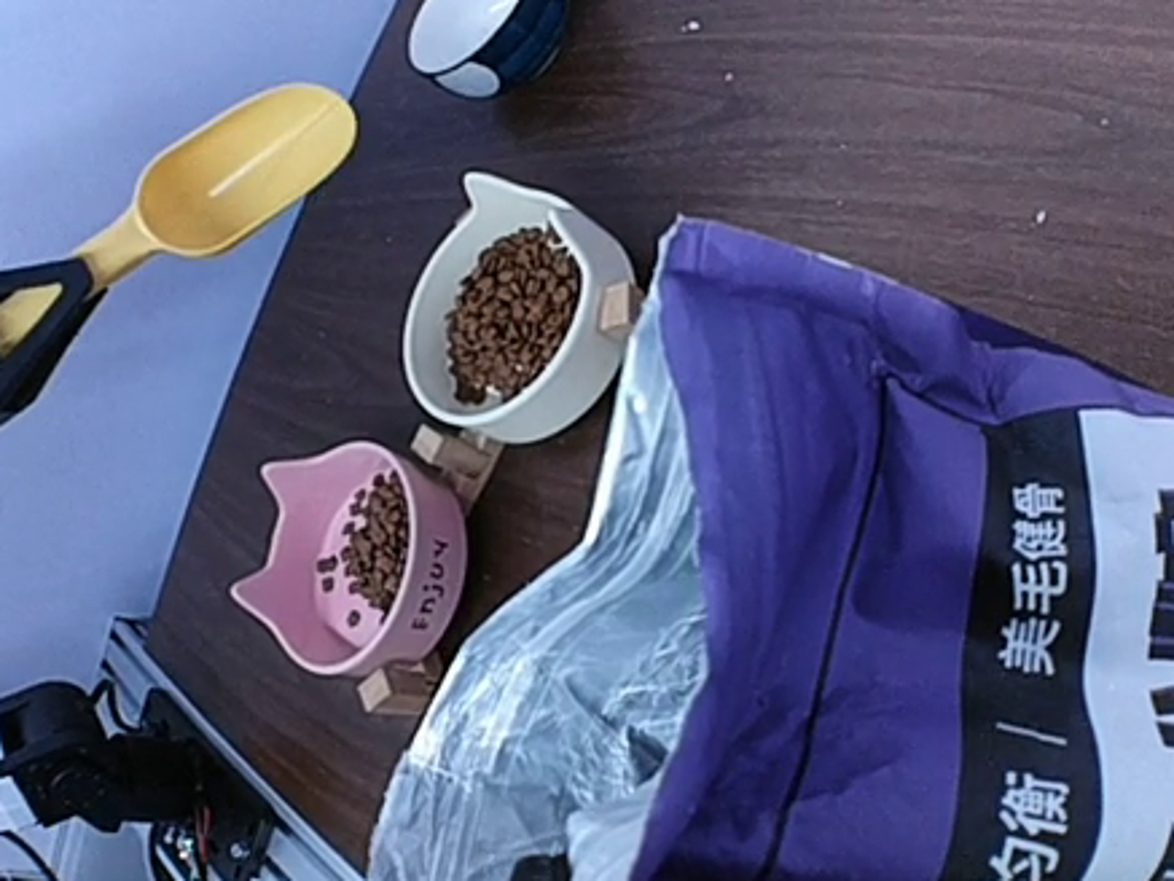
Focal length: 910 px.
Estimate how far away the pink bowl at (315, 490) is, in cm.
50.0
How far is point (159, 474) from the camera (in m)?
0.74
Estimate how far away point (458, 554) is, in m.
0.46
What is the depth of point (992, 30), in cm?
37.6
